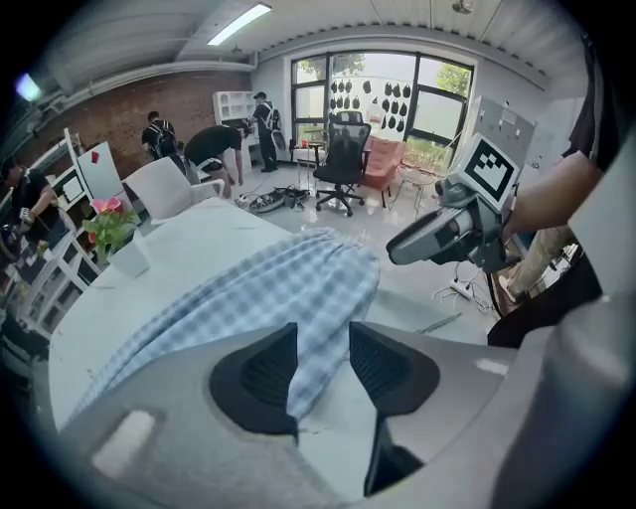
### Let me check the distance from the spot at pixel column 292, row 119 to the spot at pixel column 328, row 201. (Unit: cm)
272

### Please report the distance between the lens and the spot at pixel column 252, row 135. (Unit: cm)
306

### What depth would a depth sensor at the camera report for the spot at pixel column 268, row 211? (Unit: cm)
178

